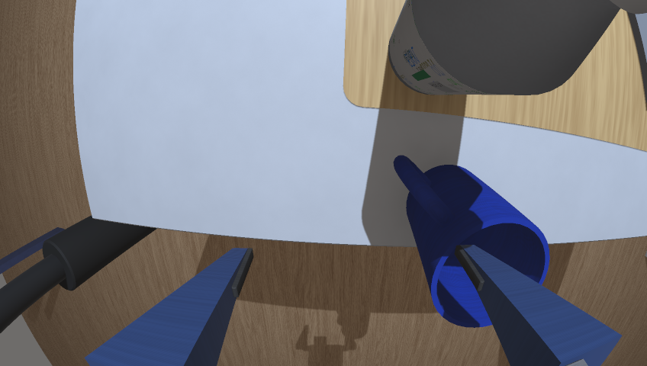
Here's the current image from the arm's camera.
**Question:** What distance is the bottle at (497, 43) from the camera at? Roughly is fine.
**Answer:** Roughly 0.06 m

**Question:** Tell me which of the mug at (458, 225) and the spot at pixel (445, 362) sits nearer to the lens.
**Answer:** The mug at (458, 225)

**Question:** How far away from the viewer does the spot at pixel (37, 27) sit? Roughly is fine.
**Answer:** Roughly 1.15 m

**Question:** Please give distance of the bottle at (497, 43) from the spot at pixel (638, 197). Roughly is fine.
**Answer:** Roughly 0.34 m

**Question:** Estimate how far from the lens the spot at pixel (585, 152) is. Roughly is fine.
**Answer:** Roughly 0.20 m

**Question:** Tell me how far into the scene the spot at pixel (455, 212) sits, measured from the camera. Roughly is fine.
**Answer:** Roughly 0.15 m

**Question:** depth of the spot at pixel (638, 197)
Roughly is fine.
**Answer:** Roughly 0.20 m

